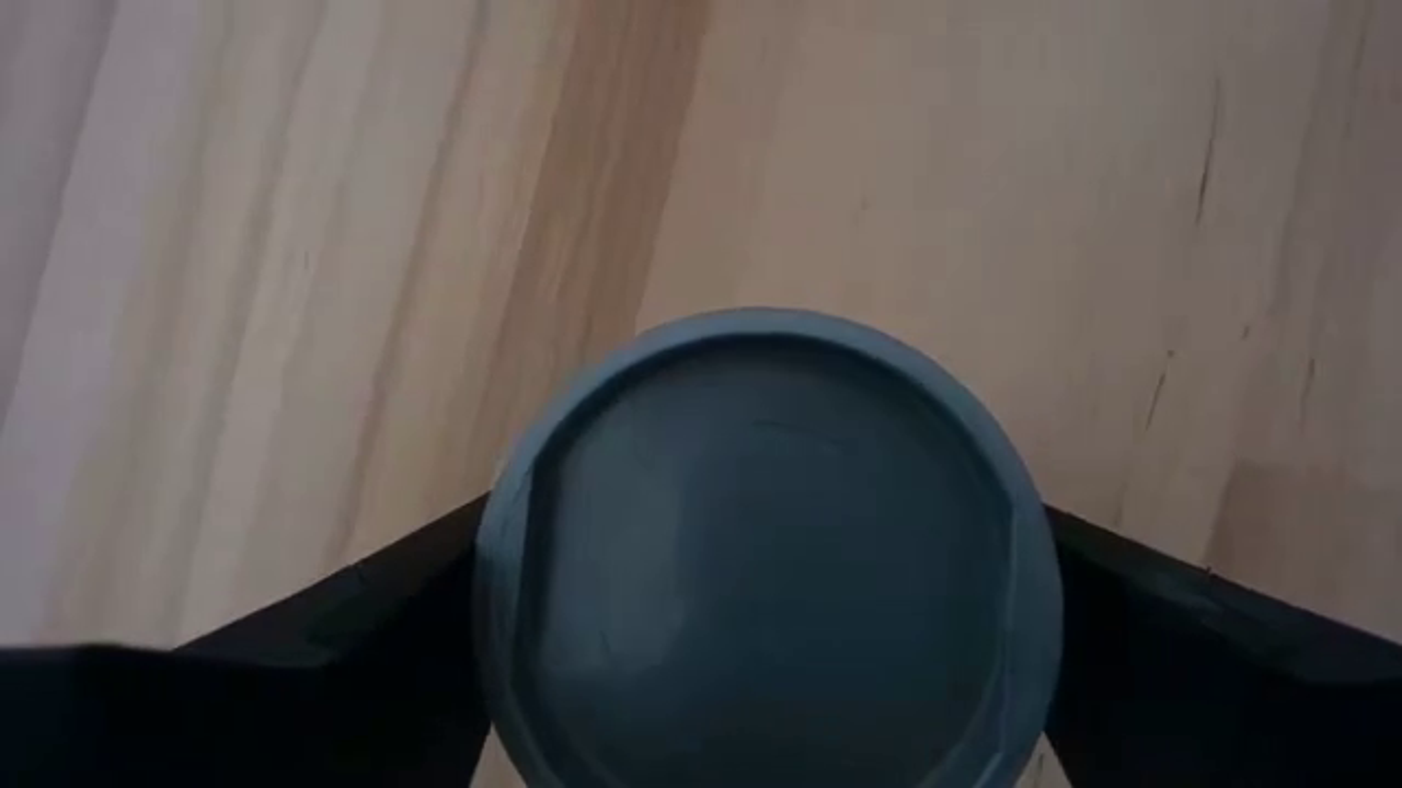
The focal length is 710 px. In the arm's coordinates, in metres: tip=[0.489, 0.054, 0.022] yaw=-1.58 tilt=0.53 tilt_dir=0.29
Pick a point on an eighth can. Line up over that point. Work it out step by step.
Eighth can: pixel (767, 559)
Spot straight below the gripper: (771, 524)
Gap right in the image ≈ 0.001 m
Gap up in the image ≈ -0.004 m
Image right, in the arm's axes = (cos(yaw), sin(yaw)) = (cos(-1.58), sin(-1.58)) = (-0.009, -1.000)
Image up, in the arm's axes = (-sin(yaw), cos(yaw)) = (1.000, -0.009)
Move = gap right * image right + gap up * image up = 0.001 * (-0.009, -1.000) + (-0.004) * (1.000, -0.009) = (-0.004, -0.001) m
Target = tip + move = (0.489, 0.054) + (-0.004, -0.001) = (0.485, 0.053) m
Length of the move = sqrt((-0.004)^2 + (-0.001)^2) = 0.004 m
Lined up before moving (within 0.02 m)? 0.004 < 0.02, so yes
